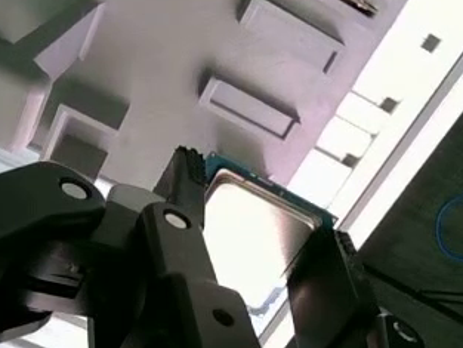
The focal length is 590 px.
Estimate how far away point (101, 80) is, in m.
0.331
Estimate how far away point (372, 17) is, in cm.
28.8
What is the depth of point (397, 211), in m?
1.325
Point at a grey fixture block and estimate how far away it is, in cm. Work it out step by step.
Position in the image: (267, 18)
Edges: (244, 7), (336, 59)
Apparent size = √((336 − 244)² + (59 − 7)²) = 106 px
True size ≈ 5.6 cm
Depth = focal length × true size ÷ apparent size = 590 × 5.6 ÷ 106 = 31.2 cm
